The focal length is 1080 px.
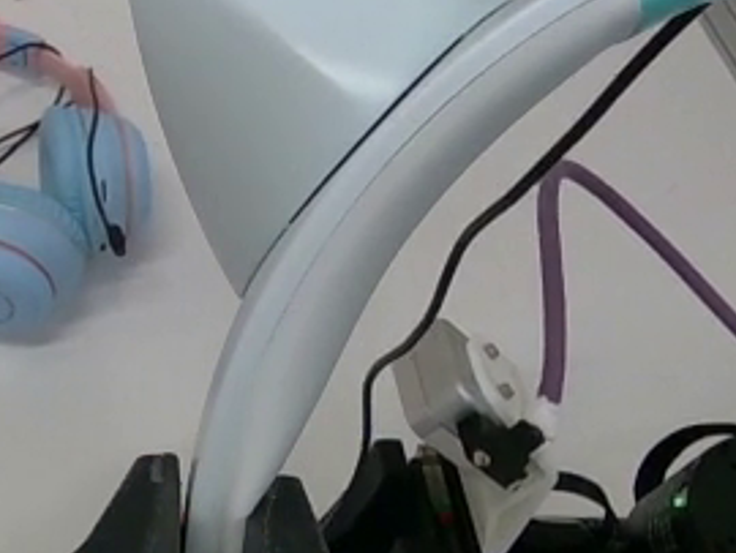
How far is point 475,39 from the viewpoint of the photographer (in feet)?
0.408

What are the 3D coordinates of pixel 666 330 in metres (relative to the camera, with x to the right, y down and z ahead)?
(0.195, 0.037, 0.728)

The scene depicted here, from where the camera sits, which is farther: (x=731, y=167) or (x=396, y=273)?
(x=731, y=167)

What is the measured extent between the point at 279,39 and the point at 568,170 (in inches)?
25.42

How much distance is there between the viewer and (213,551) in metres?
0.122

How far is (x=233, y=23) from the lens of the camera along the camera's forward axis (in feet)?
0.433

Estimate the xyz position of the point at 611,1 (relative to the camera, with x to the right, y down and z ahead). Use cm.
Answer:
(2.6, -3.0, 12.4)

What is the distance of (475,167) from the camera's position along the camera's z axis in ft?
2.432

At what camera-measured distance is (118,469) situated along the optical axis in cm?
55.2

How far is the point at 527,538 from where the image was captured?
40.6 centimetres

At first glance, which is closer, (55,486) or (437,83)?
(437,83)

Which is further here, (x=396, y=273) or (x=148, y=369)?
(x=396, y=273)

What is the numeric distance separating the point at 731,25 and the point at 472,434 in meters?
0.676

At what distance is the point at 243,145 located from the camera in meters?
0.132

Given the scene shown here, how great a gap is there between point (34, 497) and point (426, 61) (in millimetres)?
461

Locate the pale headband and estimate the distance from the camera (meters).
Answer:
[293, 249], 0.123 meters

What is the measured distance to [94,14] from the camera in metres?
0.697

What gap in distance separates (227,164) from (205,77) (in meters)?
0.011
